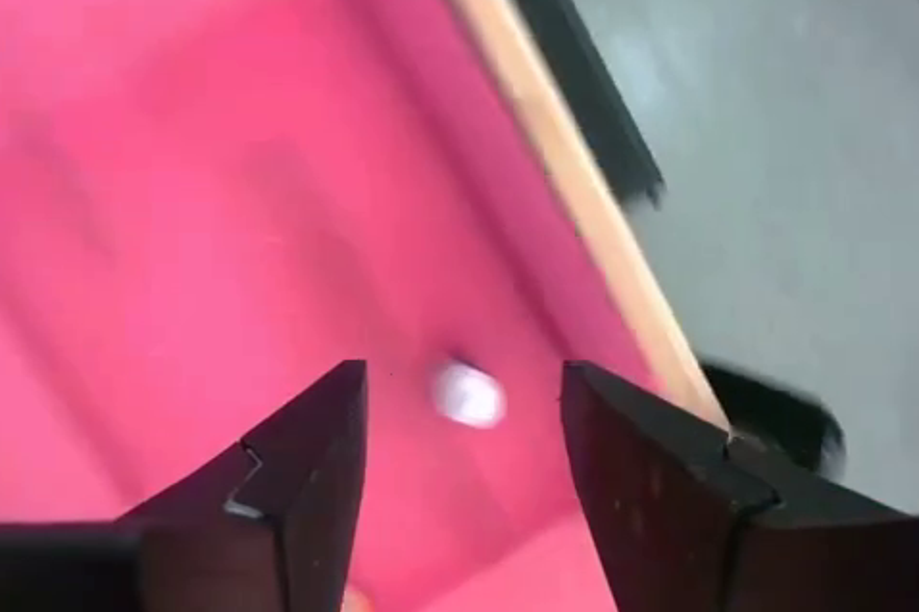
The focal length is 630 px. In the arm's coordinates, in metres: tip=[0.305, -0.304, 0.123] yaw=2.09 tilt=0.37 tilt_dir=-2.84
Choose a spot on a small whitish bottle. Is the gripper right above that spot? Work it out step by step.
Small whitish bottle: pixel (468, 393)
Going straight down, the gripper lands at: (418, 336)
Error right in the image ≈ 0.013 m
Error up in the image ≈ -0.016 m
Image right, in the arm's axes = (cos(yaw), sin(yaw)) = (cos(2.09), sin(2.09)) = (-0.496, 0.868)
Image up, in the arm's axes = (-sin(yaw), cos(yaw)) = (-0.868, -0.496)
Move = error right × image right + error up × image up = 0.013 × (-0.496, 0.868) + (-0.016) × (-0.868, -0.496) = (0.007, 0.019) m
Target = tip + move = (0.305, -0.304) + (0.007, 0.019) = (0.312, -0.285) m
Length of the move = √(0.007² + 0.019²) = 0.02025 m
Lined up (within 0.02 m)? 0.02025 ≥ 0.02, so no
